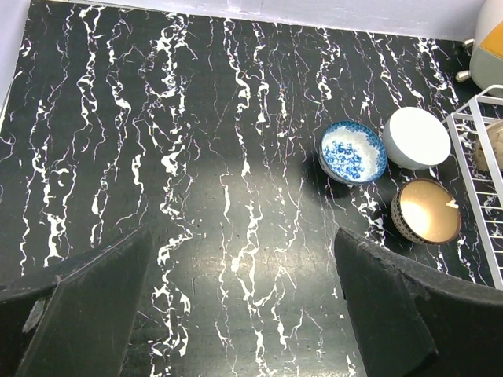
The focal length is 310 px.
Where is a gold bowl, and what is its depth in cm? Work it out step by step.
Location: (425, 211)
Edges: (391, 211), (459, 211)
Size in the image = 459 - 391 = 68 px
Actual size ≈ 11.5 cm
Depth = focal length * actual size / size in the image = 310 * 11.5 / 68 = 52.4 cm
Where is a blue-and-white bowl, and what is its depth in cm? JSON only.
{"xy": [351, 151], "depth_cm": 55.6}
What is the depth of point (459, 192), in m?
0.586
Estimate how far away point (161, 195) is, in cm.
47.9
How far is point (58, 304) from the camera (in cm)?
7.3
